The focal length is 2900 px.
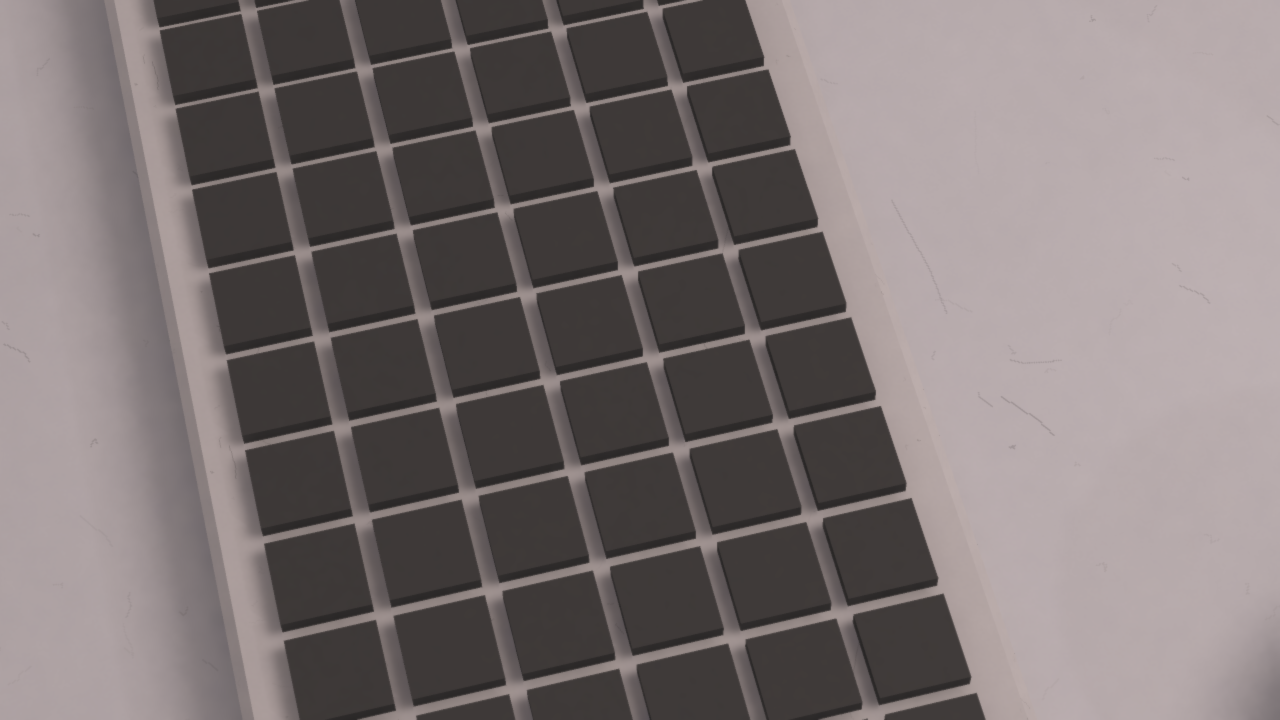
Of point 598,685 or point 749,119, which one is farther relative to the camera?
point 749,119

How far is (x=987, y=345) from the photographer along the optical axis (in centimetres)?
53.9

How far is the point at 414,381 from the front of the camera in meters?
0.517

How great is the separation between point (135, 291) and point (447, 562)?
9.2 centimetres

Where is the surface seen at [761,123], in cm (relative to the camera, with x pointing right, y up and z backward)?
(2.3, 4.4, -54.4)

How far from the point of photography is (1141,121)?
564mm

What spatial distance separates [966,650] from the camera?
0.492m

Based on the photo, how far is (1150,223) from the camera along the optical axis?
0.552 metres

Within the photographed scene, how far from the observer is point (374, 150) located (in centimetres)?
54.6

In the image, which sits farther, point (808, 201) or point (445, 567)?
point (808, 201)

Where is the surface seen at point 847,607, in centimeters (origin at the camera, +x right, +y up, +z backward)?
(3.6, -4.2, -49.7)

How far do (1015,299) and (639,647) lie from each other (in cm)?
10.7

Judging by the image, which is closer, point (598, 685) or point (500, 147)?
point (598, 685)

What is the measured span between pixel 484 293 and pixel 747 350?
0.049 meters

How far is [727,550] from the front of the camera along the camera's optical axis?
0.499 metres

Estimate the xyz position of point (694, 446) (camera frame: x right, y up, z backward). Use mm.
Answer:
(10, -15, -513)

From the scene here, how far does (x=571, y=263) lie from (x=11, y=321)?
107 millimetres

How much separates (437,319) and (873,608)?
0.095m

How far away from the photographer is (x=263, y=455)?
1.672 feet

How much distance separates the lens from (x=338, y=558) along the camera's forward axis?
49.9 cm
